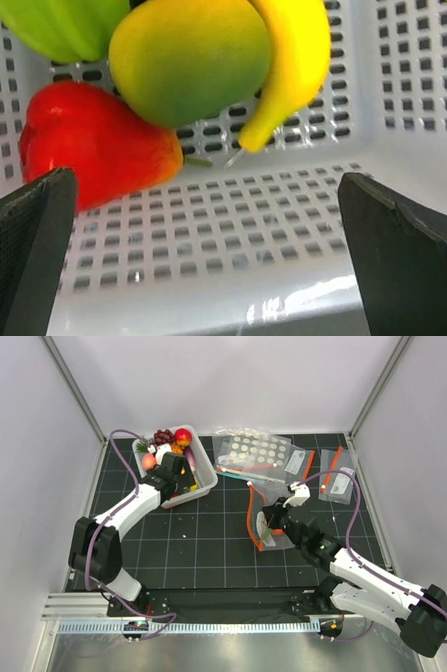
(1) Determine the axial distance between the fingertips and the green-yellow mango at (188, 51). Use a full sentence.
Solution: The gripper's remaining advance to be level with the green-yellow mango at (188, 51) is 0.061 metres.
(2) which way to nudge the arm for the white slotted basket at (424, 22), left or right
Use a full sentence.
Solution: The white slotted basket at (424, 22) lies to the gripper's right.
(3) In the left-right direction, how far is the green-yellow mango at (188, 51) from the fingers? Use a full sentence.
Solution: For the fingers to line up with the green-yellow mango at (188, 51), the hand should shift 0.008 metres left.
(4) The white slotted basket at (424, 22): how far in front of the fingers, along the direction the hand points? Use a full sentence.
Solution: Moving straight along its axis, the tool tip reaches the level of the white slotted basket at (424, 22) after 0.092 metres.
